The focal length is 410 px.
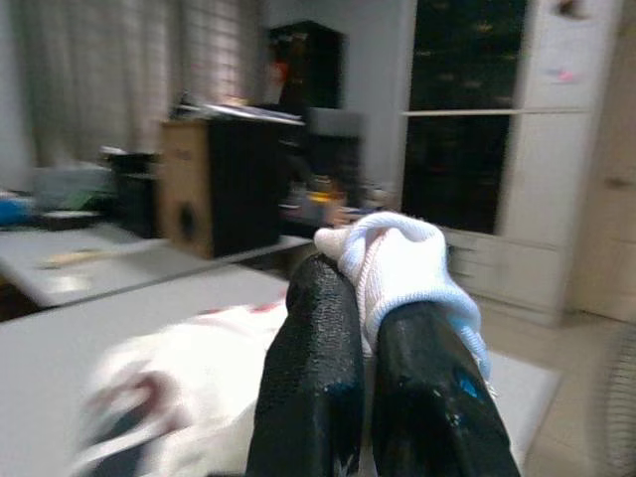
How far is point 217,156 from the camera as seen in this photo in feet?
3.004

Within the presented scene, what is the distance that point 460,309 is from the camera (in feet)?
0.246

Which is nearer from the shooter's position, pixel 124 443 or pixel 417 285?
pixel 417 285

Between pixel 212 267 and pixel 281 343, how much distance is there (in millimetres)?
894

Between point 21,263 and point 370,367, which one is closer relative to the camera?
point 370,367

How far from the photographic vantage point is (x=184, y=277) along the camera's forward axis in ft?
2.857

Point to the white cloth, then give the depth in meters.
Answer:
(397,262), 0.080 meters

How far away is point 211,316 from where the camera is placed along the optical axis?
21.08 inches

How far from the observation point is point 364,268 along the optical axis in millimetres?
82

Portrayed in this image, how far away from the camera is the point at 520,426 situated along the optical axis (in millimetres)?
446

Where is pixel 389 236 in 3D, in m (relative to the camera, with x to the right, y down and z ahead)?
(0.015, -0.001, 0.089)

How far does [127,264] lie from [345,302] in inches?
38.34

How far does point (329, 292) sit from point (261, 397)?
0.022 m

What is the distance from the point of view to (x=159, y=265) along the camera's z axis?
3.055 ft

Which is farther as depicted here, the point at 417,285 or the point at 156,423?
the point at 156,423

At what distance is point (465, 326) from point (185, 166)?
3.193 feet

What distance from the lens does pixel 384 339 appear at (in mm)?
65

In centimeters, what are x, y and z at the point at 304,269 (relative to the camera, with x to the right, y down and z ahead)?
(-0.3, 0.6, 9.1)
